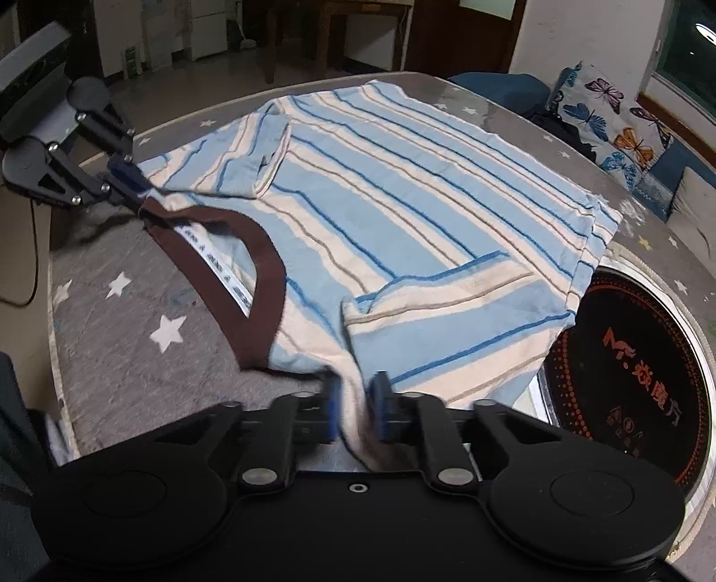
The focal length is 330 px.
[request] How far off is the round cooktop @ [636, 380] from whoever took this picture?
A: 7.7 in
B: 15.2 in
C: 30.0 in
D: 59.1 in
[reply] A
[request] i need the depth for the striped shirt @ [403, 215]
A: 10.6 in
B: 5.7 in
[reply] A
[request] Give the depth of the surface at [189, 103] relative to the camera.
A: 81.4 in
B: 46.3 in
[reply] A
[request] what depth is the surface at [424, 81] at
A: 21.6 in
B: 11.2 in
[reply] A
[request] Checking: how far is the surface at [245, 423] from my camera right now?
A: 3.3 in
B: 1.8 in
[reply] A
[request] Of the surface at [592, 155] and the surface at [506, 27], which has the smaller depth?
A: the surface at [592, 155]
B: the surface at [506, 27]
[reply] A
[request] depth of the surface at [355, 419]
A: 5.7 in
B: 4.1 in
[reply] A
